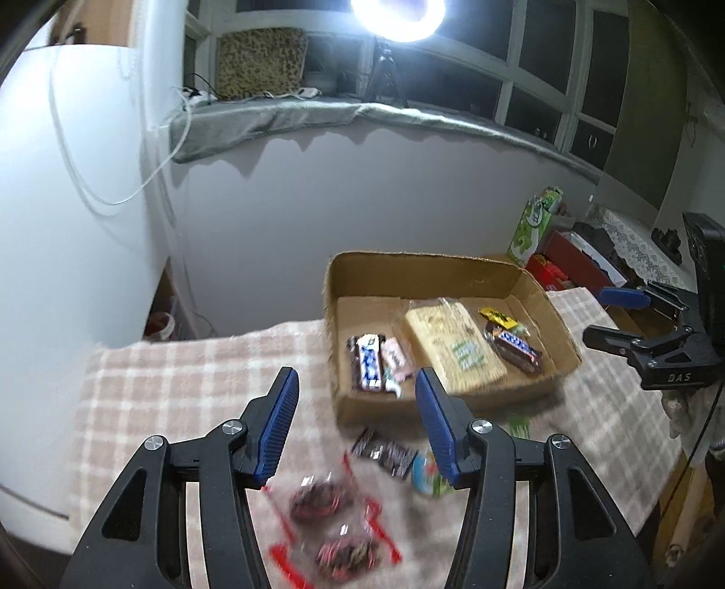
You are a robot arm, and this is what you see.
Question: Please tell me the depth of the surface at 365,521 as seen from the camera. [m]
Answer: 0.165 m

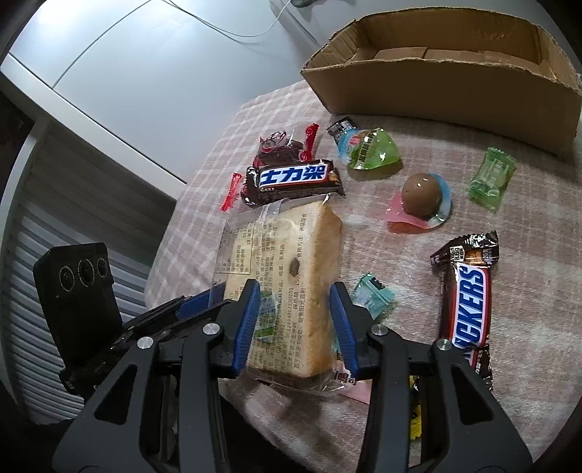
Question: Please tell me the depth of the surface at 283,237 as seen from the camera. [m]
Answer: 0.129 m

